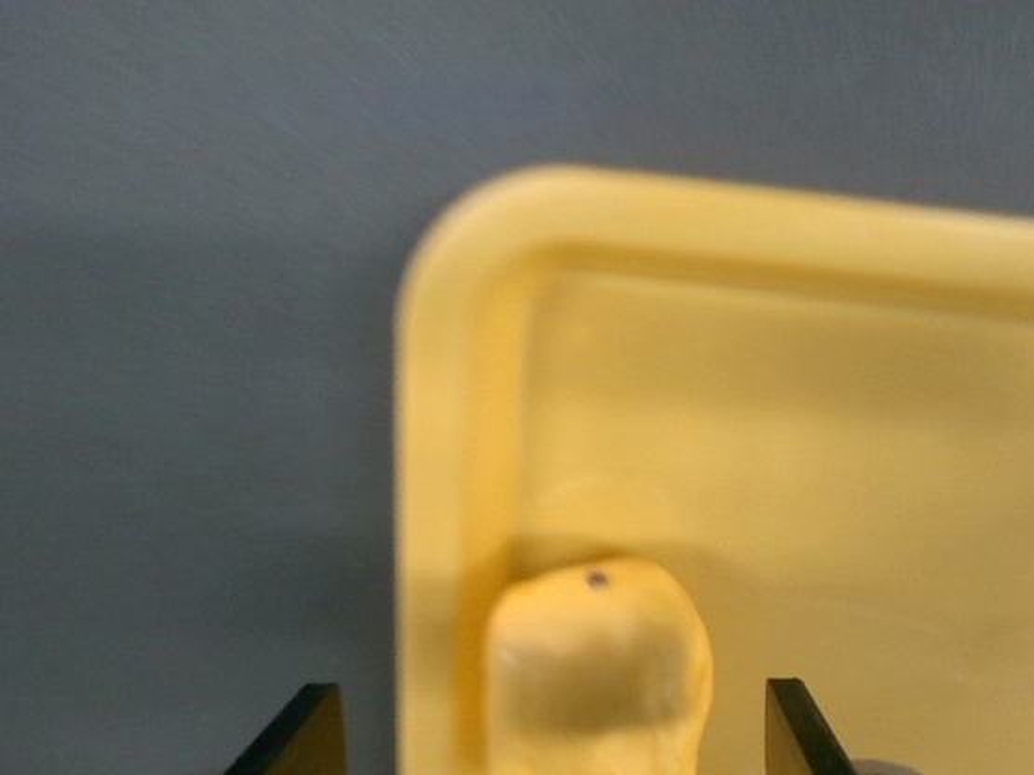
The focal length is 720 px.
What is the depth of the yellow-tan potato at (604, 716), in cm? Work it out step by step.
True size ~ 5.8 cm
Edges: (485, 716), (707, 716)
Apparent size = 707 - 485 = 222 px
Distance from the camera = focal length * true size / apparent size = 720 * 5.8 / 222 = 18.8 cm
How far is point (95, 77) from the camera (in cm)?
17.0
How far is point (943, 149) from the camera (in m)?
0.170
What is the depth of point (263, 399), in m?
0.198
